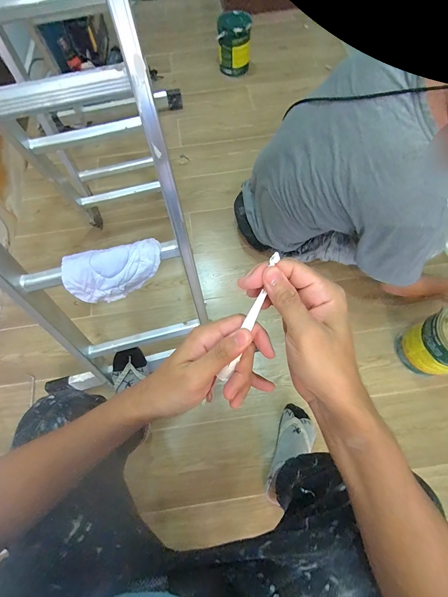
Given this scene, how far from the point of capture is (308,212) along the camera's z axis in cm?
72.9

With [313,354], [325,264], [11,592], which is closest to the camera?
[313,354]

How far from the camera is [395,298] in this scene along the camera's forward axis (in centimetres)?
95.6

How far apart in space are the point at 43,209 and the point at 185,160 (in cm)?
65.0

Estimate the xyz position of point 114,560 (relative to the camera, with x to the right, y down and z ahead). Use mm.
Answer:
(-151, 362, 371)

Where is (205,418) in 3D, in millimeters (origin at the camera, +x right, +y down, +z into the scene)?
(-53, 350, 797)

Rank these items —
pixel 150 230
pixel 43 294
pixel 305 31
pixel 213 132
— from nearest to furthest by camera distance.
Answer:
pixel 43 294 → pixel 150 230 → pixel 213 132 → pixel 305 31

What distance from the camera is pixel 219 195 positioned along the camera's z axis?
47.50 inches

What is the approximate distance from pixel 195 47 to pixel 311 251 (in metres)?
1.78

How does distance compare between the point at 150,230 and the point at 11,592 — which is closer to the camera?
the point at 11,592

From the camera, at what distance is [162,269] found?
3.278 feet

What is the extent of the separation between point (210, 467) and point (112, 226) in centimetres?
93.8

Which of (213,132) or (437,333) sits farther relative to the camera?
(213,132)

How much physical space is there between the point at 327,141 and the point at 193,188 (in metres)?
0.72

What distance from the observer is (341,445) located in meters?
0.24

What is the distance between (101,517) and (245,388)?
30.3cm

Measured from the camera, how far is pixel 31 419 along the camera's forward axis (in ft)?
1.20

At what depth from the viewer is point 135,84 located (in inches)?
12.83

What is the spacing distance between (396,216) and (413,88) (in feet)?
0.75

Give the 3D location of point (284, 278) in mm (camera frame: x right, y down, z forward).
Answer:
(51, -16, 232)

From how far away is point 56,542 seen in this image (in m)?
0.34

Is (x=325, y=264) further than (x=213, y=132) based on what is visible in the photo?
No

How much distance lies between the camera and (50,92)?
1.092 feet
